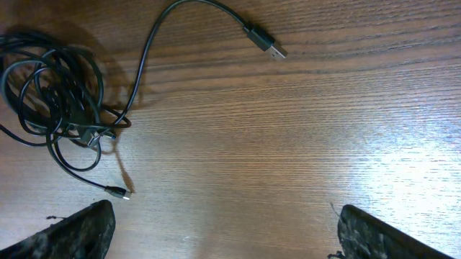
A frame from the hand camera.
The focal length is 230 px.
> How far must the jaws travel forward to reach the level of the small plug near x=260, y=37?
10.5 cm
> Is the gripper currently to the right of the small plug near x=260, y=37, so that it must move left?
no
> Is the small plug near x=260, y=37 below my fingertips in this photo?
no
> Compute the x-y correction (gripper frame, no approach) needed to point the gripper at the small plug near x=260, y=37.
2.2 cm to the right, 6.2 cm up
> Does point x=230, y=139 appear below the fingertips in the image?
no
